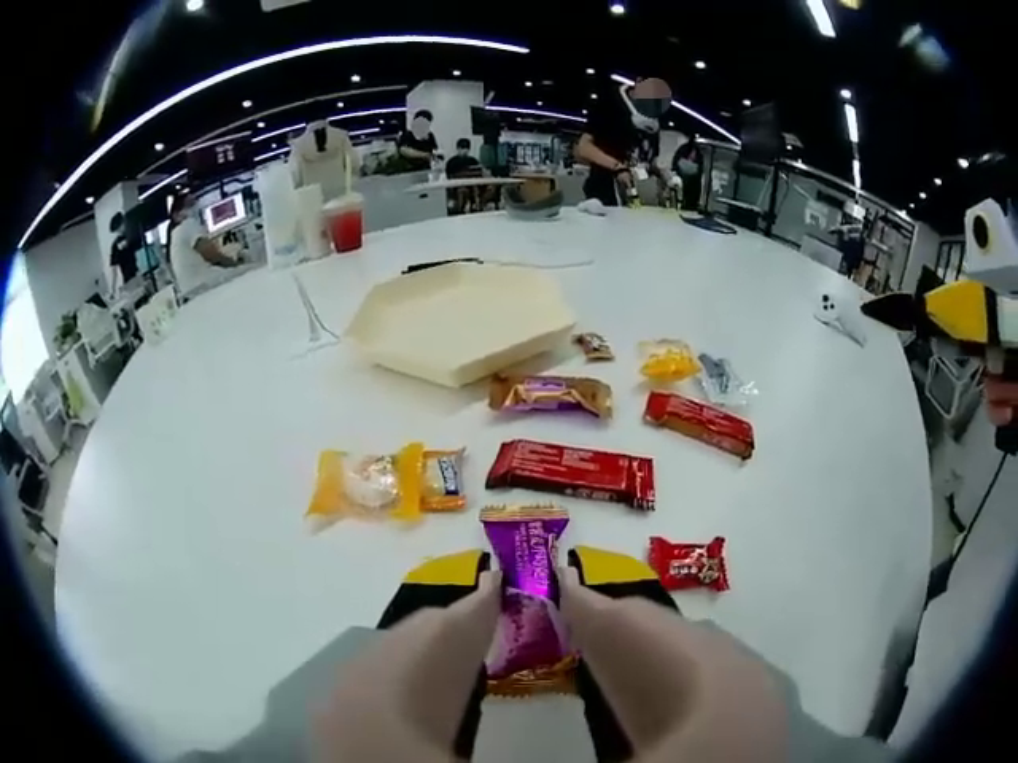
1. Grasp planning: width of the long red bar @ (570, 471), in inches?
1.1 in
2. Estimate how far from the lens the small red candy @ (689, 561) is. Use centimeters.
13.5 cm
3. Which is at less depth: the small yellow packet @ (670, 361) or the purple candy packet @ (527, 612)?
the purple candy packet
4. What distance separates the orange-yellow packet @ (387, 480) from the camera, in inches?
6.6 in
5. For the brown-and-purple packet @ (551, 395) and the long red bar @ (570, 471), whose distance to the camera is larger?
the brown-and-purple packet
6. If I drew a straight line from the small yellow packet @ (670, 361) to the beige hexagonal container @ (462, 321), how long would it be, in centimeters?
19.6 cm
